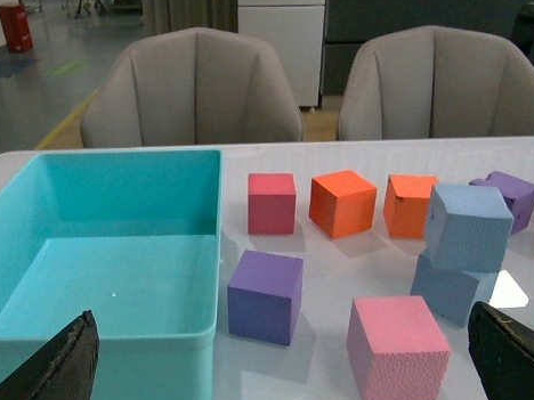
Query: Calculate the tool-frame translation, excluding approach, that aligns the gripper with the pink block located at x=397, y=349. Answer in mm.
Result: Right: 116 mm, down: 186 mm.
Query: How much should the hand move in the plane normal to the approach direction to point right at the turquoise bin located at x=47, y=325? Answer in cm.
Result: Left: 18.9 cm, down: 25.3 cm.
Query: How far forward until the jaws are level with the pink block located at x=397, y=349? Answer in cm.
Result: 16.1 cm.
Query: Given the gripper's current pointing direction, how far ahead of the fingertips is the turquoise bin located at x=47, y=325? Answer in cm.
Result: 25.6 cm.
